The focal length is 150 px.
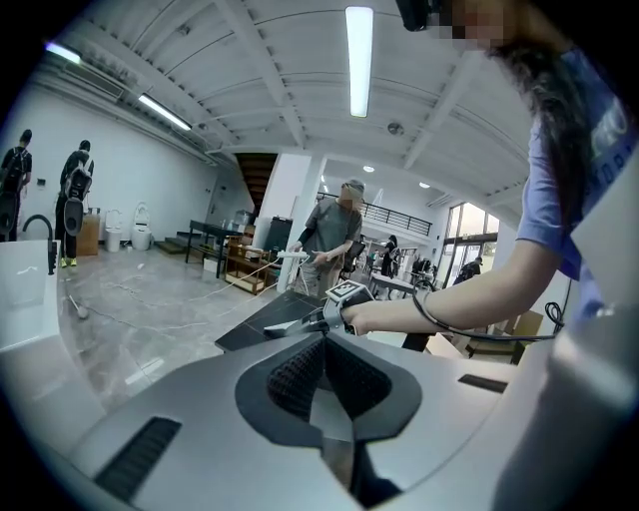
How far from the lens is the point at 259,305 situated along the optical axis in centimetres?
199.2

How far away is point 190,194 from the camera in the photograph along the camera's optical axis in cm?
337.8

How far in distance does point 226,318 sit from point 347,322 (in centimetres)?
176.0

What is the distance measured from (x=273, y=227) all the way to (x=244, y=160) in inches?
89.30

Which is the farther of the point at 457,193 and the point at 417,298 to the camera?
the point at 457,193

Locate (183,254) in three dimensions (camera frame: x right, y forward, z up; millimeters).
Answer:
(-3259, 2806, 80)

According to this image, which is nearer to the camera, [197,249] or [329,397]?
[329,397]

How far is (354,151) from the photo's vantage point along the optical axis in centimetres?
234.6

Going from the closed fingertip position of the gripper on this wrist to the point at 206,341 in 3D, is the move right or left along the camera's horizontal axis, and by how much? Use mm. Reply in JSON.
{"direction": "left", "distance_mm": 1050}

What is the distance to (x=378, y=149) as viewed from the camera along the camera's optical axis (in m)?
2.256

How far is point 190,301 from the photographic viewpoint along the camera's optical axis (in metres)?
1.459

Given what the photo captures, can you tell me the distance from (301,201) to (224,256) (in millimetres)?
1771

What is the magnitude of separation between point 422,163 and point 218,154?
4982mm

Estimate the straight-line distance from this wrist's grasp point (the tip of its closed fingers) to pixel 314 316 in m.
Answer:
0.196

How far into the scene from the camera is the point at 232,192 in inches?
171.08

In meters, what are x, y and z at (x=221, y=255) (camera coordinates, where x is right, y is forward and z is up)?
(-1.754, 2.338, 0.024)

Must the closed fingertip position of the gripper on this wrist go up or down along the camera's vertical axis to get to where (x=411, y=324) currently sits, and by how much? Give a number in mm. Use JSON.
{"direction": "down", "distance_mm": 62}

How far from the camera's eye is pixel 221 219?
14.305 feet

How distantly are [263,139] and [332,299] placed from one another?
3.662 metres

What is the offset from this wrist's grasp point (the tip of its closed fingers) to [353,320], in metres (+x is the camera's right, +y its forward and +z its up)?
(0.046, 0.135, -0.056)

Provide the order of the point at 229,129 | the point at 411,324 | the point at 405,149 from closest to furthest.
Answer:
1. the point at 411,324
2. the point at 405,149
3. the point at 229,129

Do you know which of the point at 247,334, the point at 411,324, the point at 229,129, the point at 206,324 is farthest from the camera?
the point at 229,129

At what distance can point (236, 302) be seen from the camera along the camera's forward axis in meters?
1.872

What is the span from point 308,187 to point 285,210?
788 millimetres

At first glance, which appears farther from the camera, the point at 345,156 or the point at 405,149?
the point at 345,156

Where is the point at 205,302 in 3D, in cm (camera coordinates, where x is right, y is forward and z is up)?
(-147.0, 157.8, -57.3)

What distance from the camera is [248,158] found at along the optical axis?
3.246m
